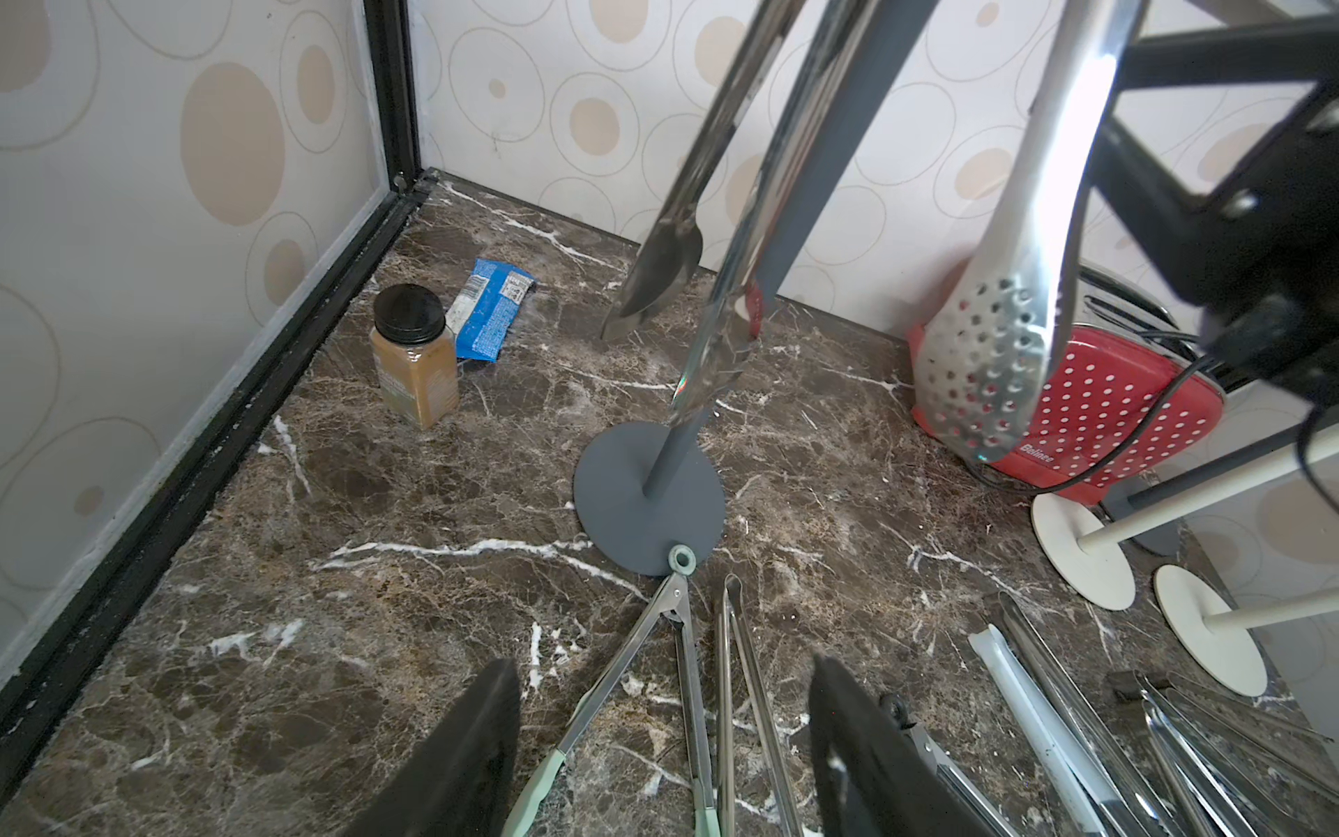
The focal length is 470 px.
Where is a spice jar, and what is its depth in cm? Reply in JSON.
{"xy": [411, 335], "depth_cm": 30.9}
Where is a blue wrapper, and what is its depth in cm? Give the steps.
Position in the image: (485, 306)
Endpoints: (456, 296), (510, 324)
Span in the image = sqrt((510 - 456)^2 + (324 - 296)^2) = 61 px
Actual span ≈ 5.6 cm
Depth = focal length * actual span / span in the image = 470 * 5.6 / 61 = 43.1 cm
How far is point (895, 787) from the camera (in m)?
0.06
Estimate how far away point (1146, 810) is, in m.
0.41
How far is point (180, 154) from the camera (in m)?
0.31
